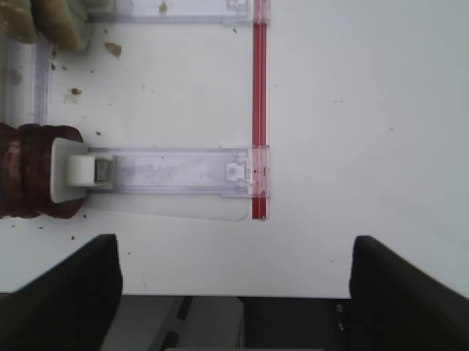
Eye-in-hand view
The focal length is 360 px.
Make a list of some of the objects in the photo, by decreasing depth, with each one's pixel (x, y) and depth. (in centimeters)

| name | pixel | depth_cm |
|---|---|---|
| red strip | [259, 87] | 26.7 |
| white plastic pusher | [78, 170] | 22.1 |
| brown chocolate pastry | [37, 140] | 21.6 |
| brown chocolate pastry | [12, 203] | 21.5 |
| beige bread piece | [64, 23] | 21.4 |
| beige bread piece | [16, 19] | 19.5 |

